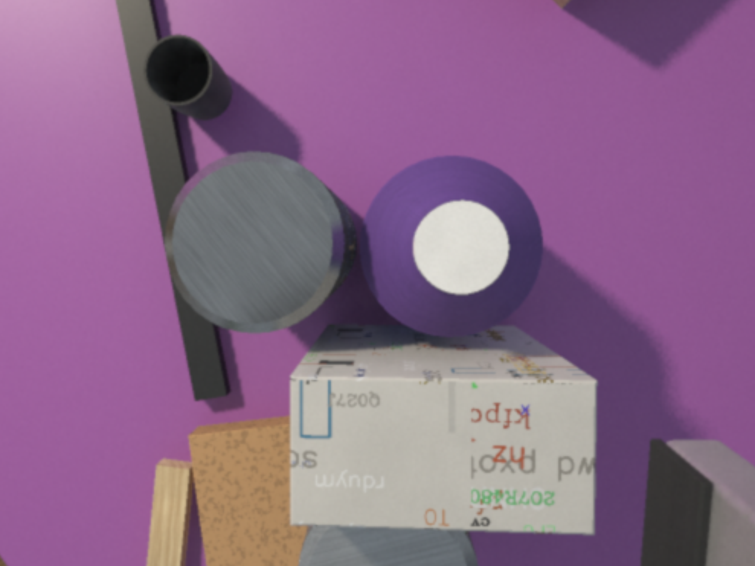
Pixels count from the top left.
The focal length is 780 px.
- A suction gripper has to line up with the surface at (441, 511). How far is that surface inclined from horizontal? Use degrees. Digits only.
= 0
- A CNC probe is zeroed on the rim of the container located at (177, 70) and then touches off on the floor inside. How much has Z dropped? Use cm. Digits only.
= 4.6
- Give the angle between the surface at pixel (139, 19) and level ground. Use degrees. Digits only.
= 0
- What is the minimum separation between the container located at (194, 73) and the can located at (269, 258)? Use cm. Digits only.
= 4.1
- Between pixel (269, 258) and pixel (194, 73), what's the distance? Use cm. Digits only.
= 15.7
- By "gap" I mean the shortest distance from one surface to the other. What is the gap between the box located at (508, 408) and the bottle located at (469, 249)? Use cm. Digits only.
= 0.6
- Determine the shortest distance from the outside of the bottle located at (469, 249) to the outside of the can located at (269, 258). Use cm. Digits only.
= 0.5
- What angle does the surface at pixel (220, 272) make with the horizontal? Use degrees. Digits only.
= 0
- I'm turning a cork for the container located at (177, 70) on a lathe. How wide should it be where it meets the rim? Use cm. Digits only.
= 2.9
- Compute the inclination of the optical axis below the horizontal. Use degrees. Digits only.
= 87
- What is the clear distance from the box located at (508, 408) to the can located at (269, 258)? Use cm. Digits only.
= 1.3
